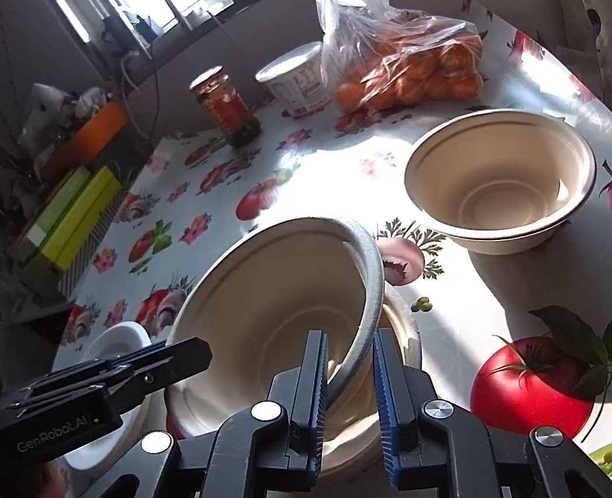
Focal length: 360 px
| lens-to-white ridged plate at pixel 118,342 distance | 35.3 cm |
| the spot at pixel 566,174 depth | 18.8 cm |
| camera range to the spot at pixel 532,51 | 30.2 cm |
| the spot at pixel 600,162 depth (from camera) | 20.2 cm |
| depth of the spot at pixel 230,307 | 21.0 cm |
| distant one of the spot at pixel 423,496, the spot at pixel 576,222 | the spot at pixel 576,222 |
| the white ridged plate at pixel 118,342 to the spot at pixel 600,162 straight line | 49.0 cm |
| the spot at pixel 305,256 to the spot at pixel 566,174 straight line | 17.9 cm |
